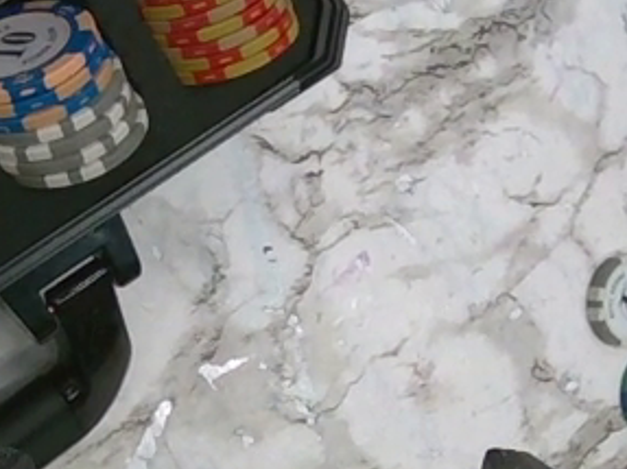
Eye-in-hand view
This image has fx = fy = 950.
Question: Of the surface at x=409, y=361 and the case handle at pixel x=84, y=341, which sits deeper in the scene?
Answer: The surface at x=409, y=361 is further away.

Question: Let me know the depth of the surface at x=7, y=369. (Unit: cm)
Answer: Looks like 27.7 cm.

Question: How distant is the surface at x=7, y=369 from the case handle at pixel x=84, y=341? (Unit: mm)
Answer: Somewhere around 35 mm.

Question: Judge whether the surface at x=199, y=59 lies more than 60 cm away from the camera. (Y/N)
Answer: N

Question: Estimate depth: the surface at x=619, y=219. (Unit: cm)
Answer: 40.9 cm or so.

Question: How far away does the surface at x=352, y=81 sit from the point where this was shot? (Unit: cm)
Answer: Its depth is about 34.1 cm.

